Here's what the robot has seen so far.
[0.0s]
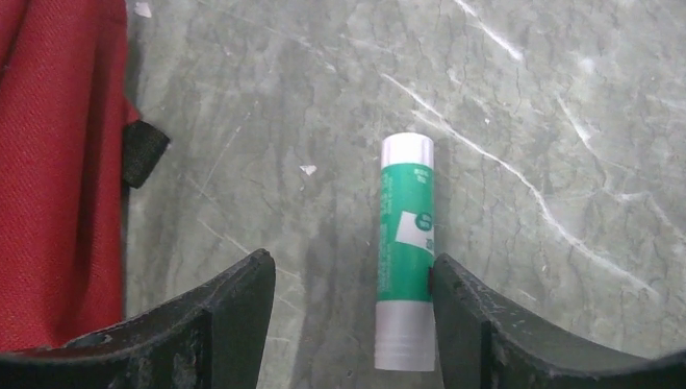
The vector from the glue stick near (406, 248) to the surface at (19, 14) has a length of 15.2cm.
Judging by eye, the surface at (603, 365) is 5.8cm from the camera.
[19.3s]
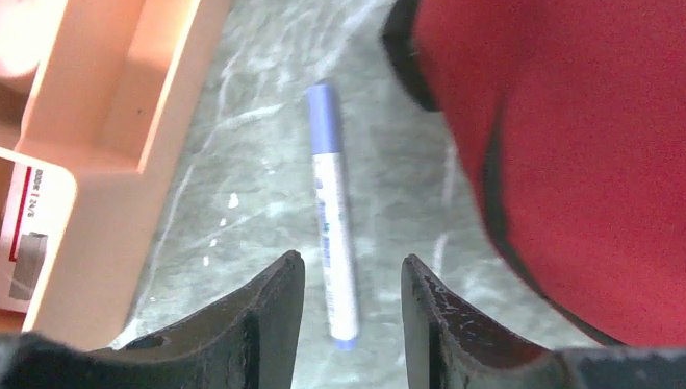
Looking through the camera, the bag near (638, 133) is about 17.1cm away.
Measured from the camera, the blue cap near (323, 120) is 20.6cm away.
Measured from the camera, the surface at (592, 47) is 15.8cm away.
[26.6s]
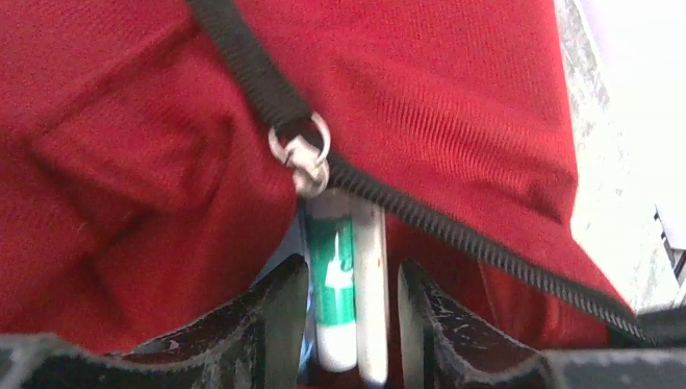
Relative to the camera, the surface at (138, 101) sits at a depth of 13.0cm.
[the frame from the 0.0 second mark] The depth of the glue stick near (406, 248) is 14.7cm.
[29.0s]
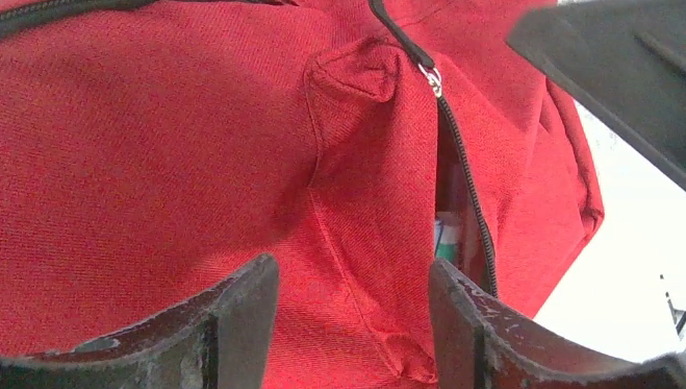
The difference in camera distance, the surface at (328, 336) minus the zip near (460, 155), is 4.1cm.
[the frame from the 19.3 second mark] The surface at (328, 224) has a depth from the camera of 21.1cm.
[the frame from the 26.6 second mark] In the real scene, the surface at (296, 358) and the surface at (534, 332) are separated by 6.4cm, point to point.
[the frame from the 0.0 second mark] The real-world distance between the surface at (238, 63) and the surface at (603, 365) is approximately 18.9cm.
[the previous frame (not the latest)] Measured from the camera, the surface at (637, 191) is 45.2cm away.
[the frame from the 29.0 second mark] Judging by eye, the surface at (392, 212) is 19.4cm from the camera.
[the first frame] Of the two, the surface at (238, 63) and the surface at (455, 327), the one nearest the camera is the surface at (455, 327).
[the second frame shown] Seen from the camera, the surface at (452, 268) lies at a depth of 22.0cm.
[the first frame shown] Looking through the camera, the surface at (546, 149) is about 16.9cm away.
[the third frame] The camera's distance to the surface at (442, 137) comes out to 11.1cm.
